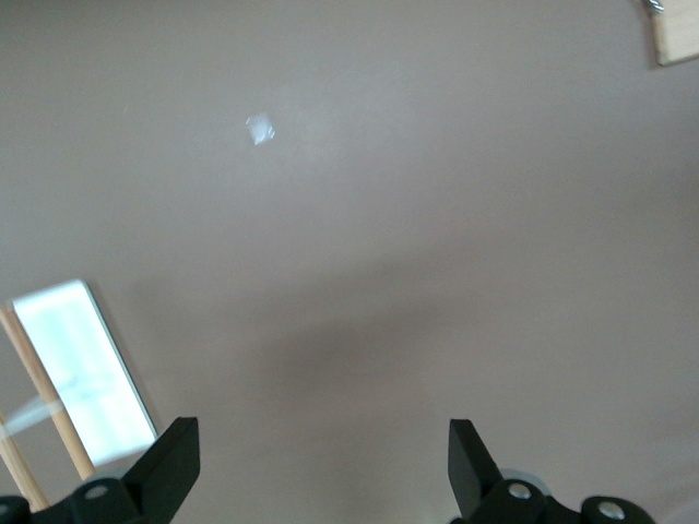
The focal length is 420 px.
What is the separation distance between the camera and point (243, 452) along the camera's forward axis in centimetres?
60.2

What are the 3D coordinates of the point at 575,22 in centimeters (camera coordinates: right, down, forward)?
(27.7, -30.5, 52.3)

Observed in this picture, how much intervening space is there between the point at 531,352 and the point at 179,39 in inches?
24.14

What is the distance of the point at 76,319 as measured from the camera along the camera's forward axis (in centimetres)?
55.2

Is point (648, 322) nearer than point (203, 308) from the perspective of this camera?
No

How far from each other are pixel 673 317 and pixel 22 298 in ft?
2.93

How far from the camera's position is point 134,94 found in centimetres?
51.1

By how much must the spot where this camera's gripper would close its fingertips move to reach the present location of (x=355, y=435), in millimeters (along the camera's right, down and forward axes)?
(14, 179, 442)

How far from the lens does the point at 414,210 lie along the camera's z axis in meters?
0.55

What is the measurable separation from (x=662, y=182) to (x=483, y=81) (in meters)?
0.28

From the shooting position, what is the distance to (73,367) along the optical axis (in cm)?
56.4

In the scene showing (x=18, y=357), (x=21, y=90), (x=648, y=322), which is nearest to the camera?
(x=21, y=90)

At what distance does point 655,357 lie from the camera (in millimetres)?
610

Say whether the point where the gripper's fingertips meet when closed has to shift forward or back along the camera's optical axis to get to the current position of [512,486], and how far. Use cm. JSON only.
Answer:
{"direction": "back", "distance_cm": 5.9}

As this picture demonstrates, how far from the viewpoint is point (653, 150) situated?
55.7 cm

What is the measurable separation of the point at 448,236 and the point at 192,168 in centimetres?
34.0

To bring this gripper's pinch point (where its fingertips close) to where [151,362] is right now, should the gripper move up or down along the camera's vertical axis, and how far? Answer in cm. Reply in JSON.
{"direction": "down", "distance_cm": 6.8}

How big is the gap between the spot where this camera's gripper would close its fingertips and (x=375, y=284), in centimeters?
40.8

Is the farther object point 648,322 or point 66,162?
point 648,322

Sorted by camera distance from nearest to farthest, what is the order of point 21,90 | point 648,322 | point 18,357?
point 21,90 → point 18,357 → point 648,322

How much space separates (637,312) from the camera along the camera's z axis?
0.60 meters

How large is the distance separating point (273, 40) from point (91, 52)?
0.22 metres

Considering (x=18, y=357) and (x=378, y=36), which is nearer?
(x=378, y=36)

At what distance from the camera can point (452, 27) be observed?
517 mm

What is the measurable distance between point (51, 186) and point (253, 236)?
25.7cm

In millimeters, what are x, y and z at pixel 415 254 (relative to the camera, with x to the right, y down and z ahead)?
(83, -16, 565)

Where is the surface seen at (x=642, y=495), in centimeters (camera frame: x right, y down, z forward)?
(44.9, 35.4, 65.0)
